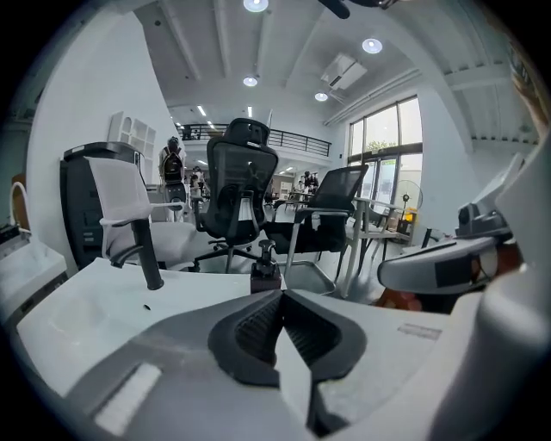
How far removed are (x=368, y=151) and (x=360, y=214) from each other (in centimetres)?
482.0

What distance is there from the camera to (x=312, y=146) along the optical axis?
16.926ft

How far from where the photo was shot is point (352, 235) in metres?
0.892

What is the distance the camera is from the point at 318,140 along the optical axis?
16.734 ft

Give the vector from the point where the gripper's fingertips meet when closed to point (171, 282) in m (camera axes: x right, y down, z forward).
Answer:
(-0.289, 0.099, 0.157)

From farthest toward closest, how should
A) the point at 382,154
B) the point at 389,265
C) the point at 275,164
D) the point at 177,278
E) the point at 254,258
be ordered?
1. the point at 382,154
2. the point at 254,258
3. the point at 275,164
4. the point at 177,278
5. the point at 389,265

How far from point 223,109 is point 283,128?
2.830 m

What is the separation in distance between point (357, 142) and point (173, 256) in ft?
20.487

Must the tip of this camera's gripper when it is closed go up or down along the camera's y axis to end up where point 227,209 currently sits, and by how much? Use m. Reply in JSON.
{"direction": "up", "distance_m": 0.149}

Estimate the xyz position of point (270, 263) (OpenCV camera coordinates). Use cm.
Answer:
(-1.7, 8.4, 27.2)

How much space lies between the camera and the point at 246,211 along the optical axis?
86.9 centimetres

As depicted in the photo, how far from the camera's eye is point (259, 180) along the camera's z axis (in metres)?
0.896

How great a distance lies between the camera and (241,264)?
116.5 cm

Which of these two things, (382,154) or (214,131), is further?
(214,131)

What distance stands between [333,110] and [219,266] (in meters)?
7.412

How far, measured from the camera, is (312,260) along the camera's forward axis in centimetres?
135.0

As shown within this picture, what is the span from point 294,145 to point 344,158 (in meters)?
2.203

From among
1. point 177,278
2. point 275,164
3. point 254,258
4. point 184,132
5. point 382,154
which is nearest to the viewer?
point 177,278

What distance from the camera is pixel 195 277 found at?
11.92 inches

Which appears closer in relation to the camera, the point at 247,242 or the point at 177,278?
the point at 177,278

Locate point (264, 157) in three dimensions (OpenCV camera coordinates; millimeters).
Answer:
(-95, -451, 816)

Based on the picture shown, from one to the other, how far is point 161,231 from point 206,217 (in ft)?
0.978

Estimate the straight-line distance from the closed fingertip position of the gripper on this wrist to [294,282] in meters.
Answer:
1.008

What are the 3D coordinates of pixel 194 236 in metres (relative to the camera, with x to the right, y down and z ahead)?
(-0.567, 0.084, 0.779)

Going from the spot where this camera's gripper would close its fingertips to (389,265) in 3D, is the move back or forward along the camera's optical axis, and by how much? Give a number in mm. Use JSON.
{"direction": "back", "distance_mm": 21}

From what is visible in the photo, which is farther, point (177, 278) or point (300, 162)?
point (300, 162)

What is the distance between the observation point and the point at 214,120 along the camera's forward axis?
14.717 feet
